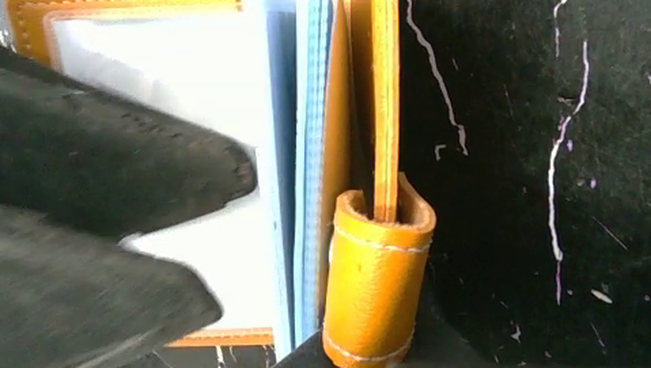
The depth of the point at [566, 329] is 119mm.
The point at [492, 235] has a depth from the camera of 130mm.
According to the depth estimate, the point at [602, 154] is 105mm from the camera.
